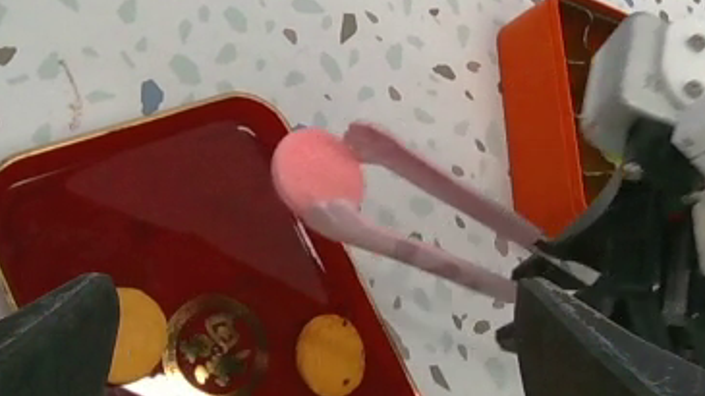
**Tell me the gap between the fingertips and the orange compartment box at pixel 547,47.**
approx 16.0 in

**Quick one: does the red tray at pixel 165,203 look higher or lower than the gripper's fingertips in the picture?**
The red tray at pixel 165,203 is higher in the picture.

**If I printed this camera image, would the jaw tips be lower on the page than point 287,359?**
No.

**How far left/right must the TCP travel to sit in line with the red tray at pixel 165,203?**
Should be 3.5 in left.

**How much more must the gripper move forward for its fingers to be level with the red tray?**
Estimated 6.4 in.

